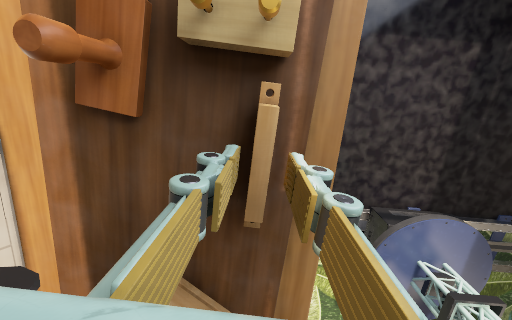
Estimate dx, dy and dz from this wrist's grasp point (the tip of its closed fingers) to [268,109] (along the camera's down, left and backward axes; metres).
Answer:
(-0.053, -0.005, 0.006)

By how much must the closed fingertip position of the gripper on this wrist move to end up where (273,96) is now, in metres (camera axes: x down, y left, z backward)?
(-0.068, -0.010, -0.011)

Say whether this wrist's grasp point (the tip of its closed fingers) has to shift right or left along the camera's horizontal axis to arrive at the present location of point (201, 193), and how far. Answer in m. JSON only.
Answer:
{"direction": "left", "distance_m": 0.033}

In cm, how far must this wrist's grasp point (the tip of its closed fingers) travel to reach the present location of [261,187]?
1.9

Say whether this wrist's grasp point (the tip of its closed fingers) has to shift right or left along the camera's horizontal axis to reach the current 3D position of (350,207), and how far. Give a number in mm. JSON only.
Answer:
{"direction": "right", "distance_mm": 42}

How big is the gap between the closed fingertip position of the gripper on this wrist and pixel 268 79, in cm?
10.5

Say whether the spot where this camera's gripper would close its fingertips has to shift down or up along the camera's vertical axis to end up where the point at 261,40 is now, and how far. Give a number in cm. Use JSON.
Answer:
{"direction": "up", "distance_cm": 11.4}

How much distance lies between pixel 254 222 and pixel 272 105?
122 millimetres

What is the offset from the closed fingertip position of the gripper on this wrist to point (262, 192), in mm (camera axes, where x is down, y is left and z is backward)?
(18, 0, -15)

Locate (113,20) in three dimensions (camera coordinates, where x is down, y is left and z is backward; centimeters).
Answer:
(-12.9, 13.2, -21.9)

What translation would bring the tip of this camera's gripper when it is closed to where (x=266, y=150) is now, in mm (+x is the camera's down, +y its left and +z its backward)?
(-20, -4, -4)

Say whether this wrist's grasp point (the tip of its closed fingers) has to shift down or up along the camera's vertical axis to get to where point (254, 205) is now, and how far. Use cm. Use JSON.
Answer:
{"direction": "down", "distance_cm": 3.0}

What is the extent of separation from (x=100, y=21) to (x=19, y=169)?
0.697 feet

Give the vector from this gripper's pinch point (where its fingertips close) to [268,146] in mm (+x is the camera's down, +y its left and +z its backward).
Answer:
(-24, -5, -3)

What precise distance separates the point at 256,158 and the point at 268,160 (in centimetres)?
1.1

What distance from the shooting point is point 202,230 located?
13.0 centimetres

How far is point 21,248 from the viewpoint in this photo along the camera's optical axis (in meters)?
0.321

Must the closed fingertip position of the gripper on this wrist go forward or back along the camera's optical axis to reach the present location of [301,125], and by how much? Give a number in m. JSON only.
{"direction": "forward", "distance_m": 0.057}

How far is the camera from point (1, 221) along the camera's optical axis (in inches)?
11.53

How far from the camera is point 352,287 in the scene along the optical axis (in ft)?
0.296
